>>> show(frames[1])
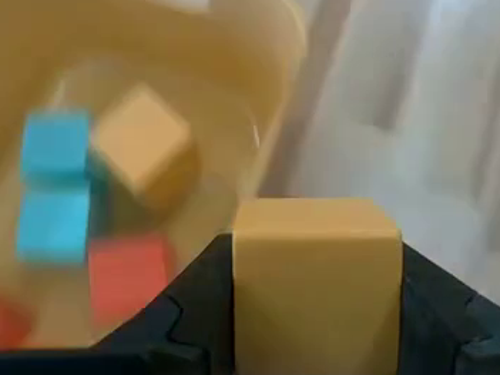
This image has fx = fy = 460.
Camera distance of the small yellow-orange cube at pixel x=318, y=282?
about 8.2cm
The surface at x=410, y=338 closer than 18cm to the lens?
yes
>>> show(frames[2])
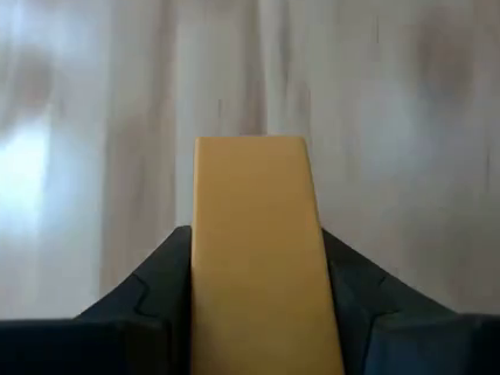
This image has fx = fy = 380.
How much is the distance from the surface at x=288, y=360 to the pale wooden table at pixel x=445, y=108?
about 10.1cm
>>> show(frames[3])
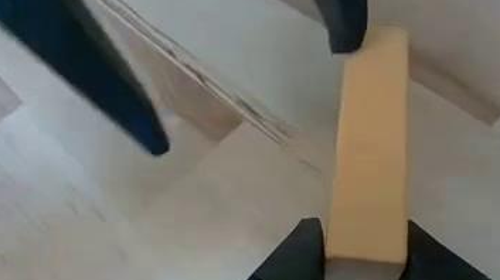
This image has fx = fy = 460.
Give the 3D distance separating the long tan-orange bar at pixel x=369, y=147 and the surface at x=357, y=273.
about 2.6cm
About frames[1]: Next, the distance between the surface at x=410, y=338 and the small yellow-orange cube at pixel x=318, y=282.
about 1.8cm
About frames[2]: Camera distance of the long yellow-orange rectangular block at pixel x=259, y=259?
about 7.7cm
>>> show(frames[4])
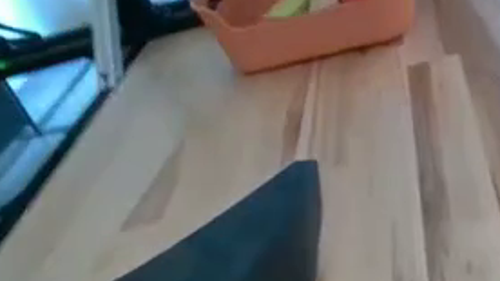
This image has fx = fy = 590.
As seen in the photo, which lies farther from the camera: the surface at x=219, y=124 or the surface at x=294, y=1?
the surface at x=294, y=1
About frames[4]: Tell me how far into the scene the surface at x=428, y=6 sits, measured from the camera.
about 55.2cm
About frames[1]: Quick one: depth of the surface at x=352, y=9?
about 25.3cm
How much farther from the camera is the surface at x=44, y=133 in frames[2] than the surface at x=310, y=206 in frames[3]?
7.4cm
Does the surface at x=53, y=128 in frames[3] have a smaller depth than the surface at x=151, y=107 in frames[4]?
yes
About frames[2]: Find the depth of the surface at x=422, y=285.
about 12.3cm
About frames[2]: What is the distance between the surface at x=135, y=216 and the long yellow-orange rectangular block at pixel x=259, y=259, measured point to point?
about 10.1cm
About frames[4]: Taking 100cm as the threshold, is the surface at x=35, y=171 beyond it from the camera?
no
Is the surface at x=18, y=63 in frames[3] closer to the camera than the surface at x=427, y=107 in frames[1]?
yes
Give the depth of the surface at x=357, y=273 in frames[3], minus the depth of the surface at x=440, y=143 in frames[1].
-14.3cm
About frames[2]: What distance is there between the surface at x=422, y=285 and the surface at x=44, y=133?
about 18.7cm
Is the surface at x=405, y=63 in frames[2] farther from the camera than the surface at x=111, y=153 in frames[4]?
no
